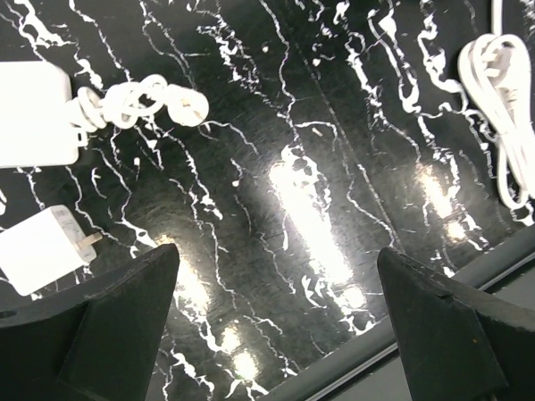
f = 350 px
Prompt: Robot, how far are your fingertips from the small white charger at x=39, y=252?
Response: 23.3 cm

